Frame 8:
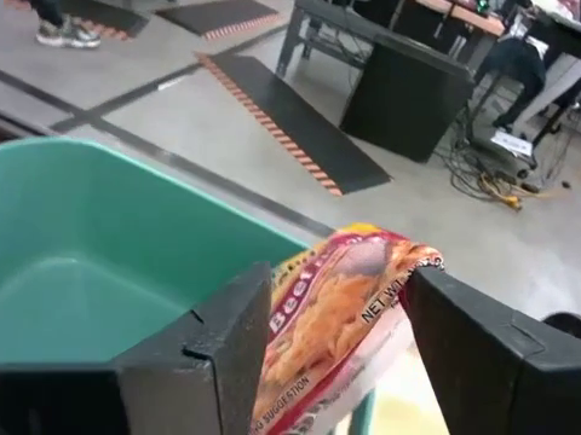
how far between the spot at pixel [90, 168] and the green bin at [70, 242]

53 mm

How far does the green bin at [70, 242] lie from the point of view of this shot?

239 mm

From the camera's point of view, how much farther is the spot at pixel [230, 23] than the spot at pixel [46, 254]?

3062 mm

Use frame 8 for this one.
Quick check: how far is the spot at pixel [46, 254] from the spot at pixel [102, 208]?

43 mm

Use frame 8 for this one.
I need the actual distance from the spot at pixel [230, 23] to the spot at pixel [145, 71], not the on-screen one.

1337 mm

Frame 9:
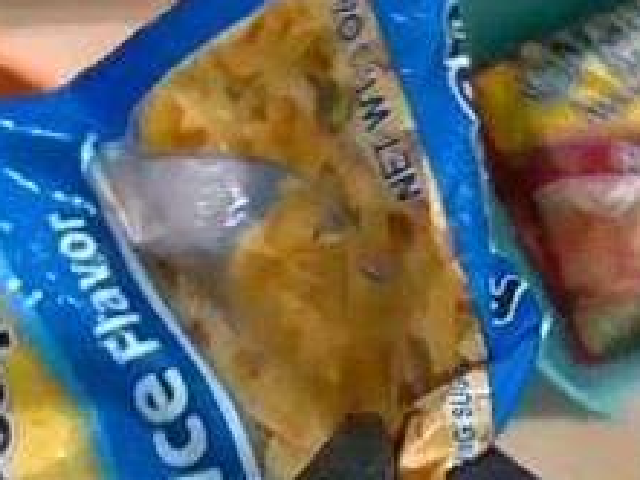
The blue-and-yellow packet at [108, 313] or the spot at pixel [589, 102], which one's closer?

the blue-and-yellow packet at [108, 313]

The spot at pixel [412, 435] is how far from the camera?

96 mm

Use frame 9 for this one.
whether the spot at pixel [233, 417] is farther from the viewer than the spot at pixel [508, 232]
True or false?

false

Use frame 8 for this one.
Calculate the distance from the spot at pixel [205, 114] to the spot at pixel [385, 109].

1034 mm

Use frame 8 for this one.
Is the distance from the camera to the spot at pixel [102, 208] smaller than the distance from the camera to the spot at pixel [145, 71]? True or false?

true

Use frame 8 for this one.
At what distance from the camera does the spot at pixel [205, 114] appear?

2121 mm

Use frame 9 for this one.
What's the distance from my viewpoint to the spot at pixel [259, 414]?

115 mm

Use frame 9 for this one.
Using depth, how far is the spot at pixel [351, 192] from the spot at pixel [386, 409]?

26 mm

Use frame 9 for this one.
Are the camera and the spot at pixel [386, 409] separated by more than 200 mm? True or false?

false

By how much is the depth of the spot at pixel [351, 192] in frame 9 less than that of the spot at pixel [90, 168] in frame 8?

105 mm

